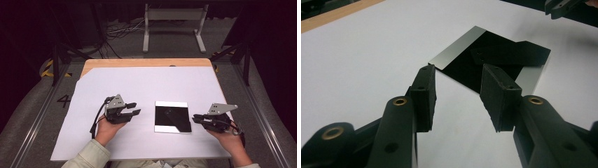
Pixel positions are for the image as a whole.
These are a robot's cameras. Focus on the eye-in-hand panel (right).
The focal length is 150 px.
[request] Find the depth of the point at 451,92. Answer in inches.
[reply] The estimated depth of the point at 451,92 from the camera is 8.5 inches.
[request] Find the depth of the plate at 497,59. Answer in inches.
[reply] The distance between the lens and the plate at 497,59 is 10.4 inches.
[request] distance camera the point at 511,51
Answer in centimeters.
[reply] Relative to the camera, the point at 511,51 sits at a depth of 28.2 centimeters.
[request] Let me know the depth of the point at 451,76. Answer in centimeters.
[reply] The point at 451,76 has a depth from the camera of 23.5 centimeters.
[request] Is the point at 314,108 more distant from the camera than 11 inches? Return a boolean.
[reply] false
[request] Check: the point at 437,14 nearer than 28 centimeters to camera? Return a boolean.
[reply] false
